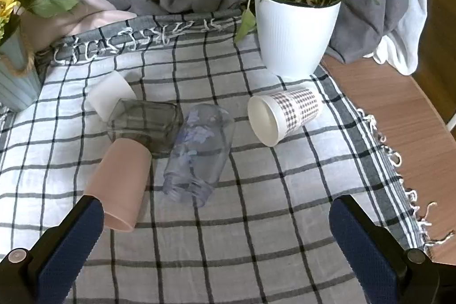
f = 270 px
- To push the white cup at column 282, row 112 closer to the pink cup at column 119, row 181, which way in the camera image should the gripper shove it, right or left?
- Left
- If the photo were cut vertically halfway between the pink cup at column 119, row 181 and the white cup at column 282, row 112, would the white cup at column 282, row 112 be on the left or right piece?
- Right
